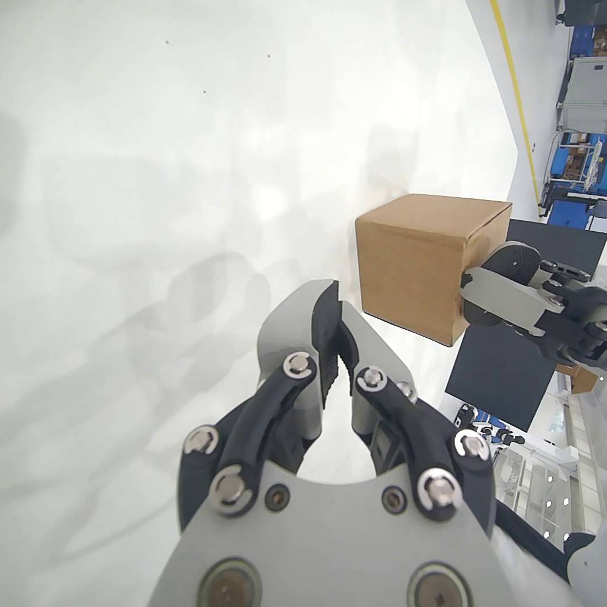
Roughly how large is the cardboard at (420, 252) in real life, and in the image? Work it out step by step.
True span ≈ 10.5 cm
Endpoints: (392, 323), (444, 196)
Apparent span = √((444 - 392)² + (323 - 196)²) = 137 px
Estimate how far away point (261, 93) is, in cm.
12.0
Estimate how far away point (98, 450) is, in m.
0.110
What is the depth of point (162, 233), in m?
0.107
